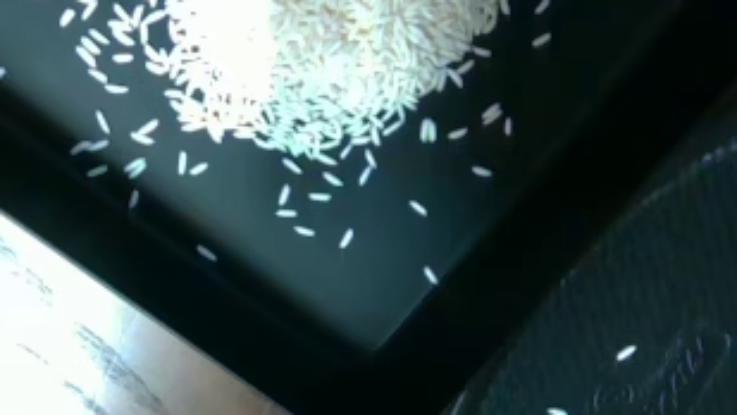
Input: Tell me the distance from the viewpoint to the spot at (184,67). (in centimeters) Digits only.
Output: 22.4
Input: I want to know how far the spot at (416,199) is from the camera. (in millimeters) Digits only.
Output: 244
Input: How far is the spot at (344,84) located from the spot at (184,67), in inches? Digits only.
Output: 1.8
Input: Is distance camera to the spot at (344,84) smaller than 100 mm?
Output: no
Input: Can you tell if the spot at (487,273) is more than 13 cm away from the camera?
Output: yes
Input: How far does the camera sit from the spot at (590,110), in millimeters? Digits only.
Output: 248
